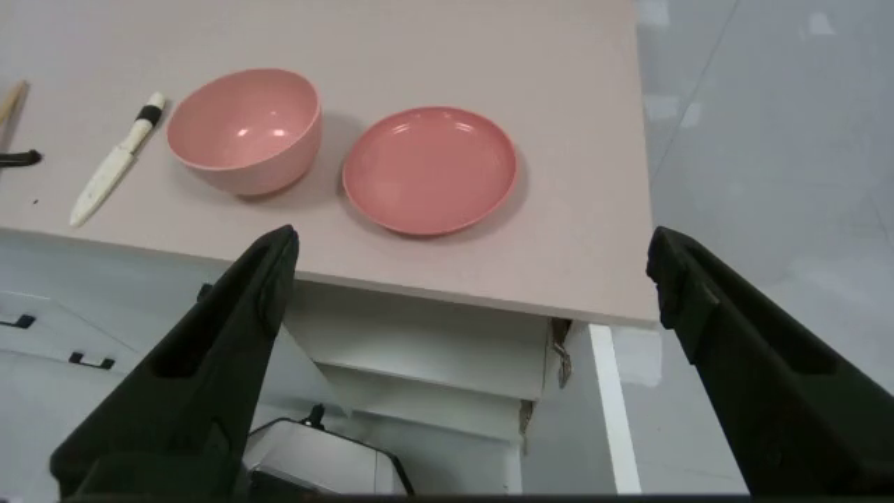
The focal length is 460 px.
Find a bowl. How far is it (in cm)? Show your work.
Pixel: (245, 129)
Edges: (166, 132), (320, 132)
Apparent span = 320 − 166 = 154 px
Actual span ≈ 15.0 cm
Depth = focal length × actual span / apparent span = 460 × 15.0 / 154 = 44.8 cm
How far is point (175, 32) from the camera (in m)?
0.65
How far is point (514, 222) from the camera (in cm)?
41.5
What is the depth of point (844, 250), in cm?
104.2
